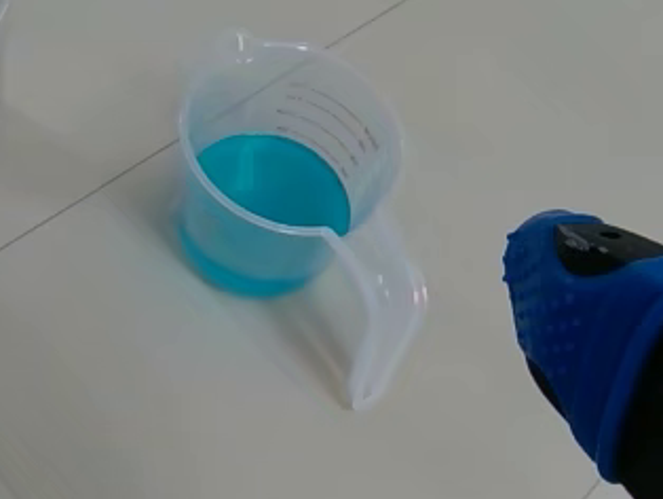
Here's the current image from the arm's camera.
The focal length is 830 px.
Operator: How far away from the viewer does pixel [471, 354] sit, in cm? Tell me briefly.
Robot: Pixel [471, 354] appears at a camera distance of 39.8 cm.
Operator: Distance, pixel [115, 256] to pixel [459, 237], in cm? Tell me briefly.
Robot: The vector from pixel [115, 256] to pixel [459, 237] has a length of 17.2 cm.
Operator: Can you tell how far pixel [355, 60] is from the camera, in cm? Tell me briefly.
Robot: Pixel [355, 60] is at a depth of 47.2 cm.
